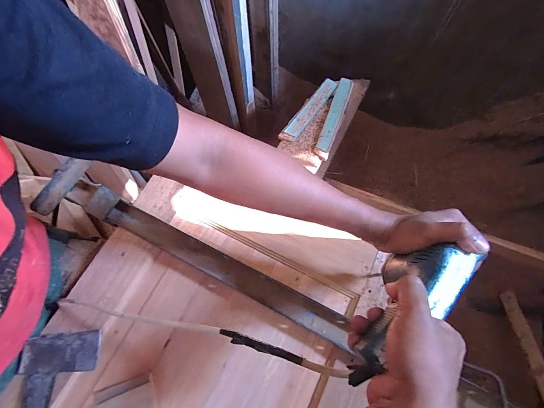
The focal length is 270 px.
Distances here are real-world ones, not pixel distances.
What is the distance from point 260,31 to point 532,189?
1451 millimetres

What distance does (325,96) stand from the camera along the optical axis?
0.845 meters

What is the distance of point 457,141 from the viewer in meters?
1.511

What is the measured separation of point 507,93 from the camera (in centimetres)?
124.9

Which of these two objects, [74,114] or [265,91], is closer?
[74,114]

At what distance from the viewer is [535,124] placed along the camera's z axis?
1.230 metres

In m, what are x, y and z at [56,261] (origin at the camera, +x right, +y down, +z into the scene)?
(-0.426, 0.113, 0.536)

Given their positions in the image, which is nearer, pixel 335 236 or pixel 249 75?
pixel 335 236

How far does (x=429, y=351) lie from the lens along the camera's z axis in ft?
0.643

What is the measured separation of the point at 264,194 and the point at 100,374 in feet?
1.572

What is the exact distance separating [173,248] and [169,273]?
5.1 cm

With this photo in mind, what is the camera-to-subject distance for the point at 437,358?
196 mm

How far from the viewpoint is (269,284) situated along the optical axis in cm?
51.1

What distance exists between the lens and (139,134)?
8.61 inches

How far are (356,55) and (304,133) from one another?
77.0 centimetres

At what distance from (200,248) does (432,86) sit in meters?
1.454

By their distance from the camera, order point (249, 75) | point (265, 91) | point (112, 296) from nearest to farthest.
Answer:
point (112, 296)
point (249, 75)
point (265, 91)

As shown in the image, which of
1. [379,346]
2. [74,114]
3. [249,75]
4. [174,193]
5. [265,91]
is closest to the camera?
[74,114]

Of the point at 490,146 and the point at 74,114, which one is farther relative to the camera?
the point at 490,146

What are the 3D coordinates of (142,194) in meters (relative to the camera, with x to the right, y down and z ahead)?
(-0.284, -0.020, 0.595)

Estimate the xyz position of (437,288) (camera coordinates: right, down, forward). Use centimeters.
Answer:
(15.1, 7.7, 24.9)

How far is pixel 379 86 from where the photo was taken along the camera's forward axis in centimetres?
146.5

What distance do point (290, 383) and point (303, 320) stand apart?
0.352 feet
